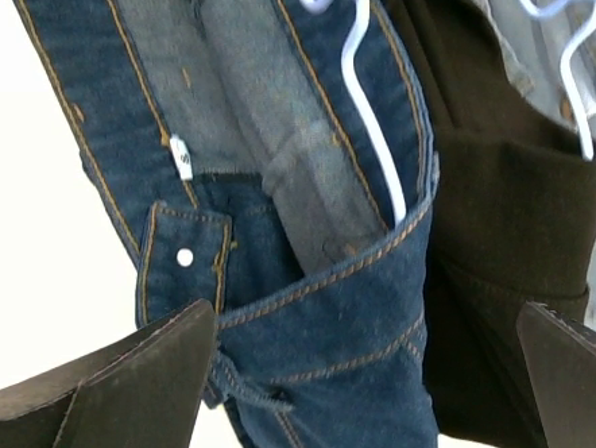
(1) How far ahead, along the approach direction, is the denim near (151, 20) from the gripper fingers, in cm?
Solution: 16.1cm
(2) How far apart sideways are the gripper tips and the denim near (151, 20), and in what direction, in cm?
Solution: left 10.6cm
